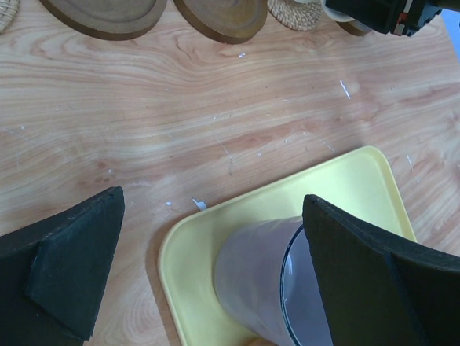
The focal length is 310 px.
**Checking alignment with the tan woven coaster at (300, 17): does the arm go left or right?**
right

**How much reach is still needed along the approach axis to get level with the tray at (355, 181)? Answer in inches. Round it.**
approximately 5 inches

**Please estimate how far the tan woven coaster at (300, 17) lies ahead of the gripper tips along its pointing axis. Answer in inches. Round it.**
approximately 11 inches

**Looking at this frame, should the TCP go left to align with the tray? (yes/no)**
no

